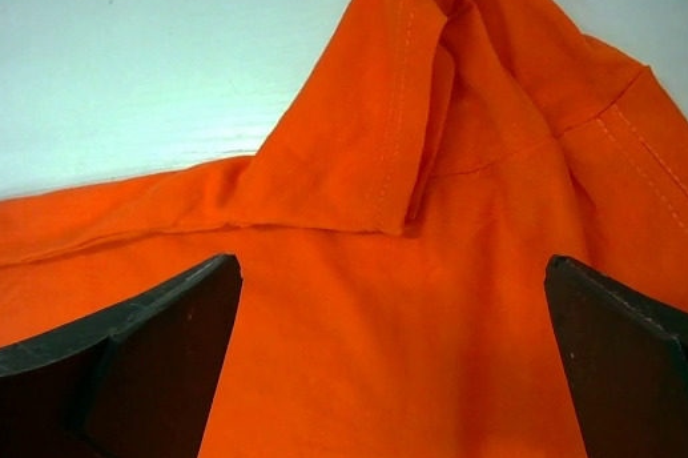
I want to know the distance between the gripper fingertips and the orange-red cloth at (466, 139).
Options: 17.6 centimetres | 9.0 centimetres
9.0 centimetres
